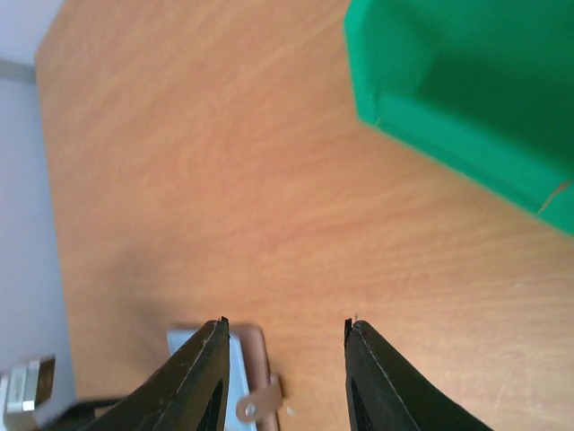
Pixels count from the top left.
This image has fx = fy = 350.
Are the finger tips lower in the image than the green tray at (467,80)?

yes

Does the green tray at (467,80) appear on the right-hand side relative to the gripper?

yes

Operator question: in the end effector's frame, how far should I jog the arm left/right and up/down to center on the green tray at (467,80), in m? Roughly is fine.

0.10 m right, then 0.05 m up

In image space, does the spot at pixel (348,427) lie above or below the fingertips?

below

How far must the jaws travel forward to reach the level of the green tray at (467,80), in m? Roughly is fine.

0.13 m

